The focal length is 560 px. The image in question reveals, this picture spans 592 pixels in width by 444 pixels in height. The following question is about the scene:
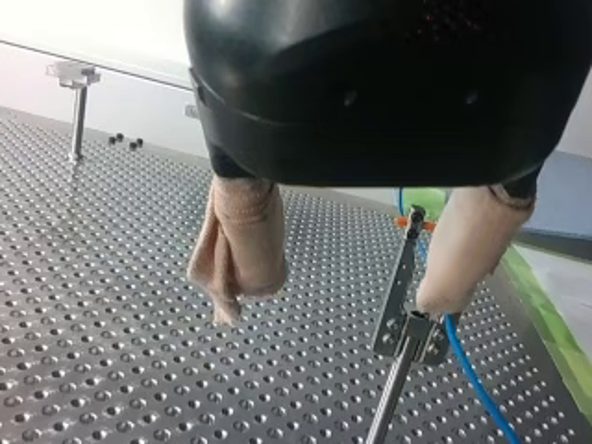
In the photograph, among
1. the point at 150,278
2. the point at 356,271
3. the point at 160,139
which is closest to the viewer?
the point at 150,278

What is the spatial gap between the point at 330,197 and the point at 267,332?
42.8 centimetres

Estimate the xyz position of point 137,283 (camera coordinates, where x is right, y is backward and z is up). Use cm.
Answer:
(-12.5, -45.4, -4.9)

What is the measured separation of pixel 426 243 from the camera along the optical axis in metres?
0.72

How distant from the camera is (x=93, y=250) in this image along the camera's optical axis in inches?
19.52

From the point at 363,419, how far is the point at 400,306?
0.16m

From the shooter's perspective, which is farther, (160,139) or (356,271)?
(160,139)

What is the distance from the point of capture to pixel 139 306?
425mm

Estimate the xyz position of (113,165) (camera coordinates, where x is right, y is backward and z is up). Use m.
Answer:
(-0.230, -0.731, 0.071)

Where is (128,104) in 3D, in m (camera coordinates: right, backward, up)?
(-0.376, -1.304, 0.264)

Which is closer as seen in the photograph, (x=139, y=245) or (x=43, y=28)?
(x=139, y=245)

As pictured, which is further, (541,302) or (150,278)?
(541,302)

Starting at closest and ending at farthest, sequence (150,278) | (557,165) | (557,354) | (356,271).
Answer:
(150,278) → (557,354) → (356,271) → (557,165)

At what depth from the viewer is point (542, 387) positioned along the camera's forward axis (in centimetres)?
44.3

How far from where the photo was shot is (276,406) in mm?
348

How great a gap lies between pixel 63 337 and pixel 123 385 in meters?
0.06

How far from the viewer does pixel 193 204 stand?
25.95 inches

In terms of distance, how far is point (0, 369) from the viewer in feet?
1.08

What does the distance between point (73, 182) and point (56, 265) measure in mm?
209

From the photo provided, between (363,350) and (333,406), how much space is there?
0.08 meters

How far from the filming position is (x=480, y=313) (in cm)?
55.1

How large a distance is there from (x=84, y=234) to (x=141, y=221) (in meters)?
0.07

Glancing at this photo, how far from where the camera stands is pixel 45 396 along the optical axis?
314 millimetres
